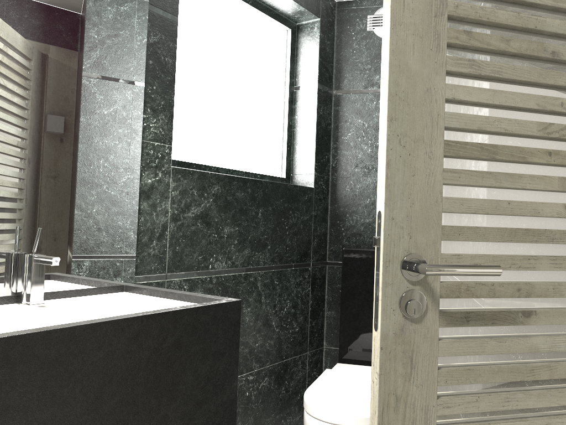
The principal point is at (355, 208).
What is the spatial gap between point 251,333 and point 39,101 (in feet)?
4.83

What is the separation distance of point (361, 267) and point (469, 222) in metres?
1.74

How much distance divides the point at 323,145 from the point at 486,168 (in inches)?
79.8

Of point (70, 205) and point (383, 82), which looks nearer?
point (383, 82)

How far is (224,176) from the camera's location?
2.37 m

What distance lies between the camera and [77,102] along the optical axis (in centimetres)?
171

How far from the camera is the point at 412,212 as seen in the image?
42.8 inches

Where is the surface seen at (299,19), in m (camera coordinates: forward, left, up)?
(3.08, 0.35, 1.20)

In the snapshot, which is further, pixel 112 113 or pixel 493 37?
pixel 112 113

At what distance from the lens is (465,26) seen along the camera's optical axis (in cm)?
116

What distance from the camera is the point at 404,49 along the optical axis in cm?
109

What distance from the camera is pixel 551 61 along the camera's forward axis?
48.1 inches

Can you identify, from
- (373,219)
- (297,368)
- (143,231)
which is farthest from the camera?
(373,219)

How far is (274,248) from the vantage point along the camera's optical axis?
2.70 metres

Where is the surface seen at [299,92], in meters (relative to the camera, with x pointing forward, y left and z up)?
(3.11, 0.36, 0.75)

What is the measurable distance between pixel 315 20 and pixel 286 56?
0.97 ft

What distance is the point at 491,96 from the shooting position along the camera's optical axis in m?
1.15

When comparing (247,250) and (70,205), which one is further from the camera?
(247,250)

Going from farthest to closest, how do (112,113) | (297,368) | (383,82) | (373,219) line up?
(373,219) > (297,368) > (112,113) > (383,82)

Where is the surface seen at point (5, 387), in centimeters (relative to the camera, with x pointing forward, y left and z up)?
(102, 74, -37)

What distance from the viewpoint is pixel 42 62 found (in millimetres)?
1608

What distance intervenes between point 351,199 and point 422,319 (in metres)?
2.07

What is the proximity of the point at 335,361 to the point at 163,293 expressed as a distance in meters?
1.61
